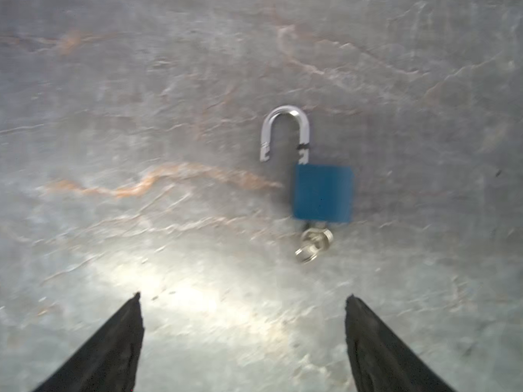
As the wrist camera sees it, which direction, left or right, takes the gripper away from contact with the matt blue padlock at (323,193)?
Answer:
left
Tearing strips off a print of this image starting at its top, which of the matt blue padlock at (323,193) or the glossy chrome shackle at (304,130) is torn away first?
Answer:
the glossy chrome shackle
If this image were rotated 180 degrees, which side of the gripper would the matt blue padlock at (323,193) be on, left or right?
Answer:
left
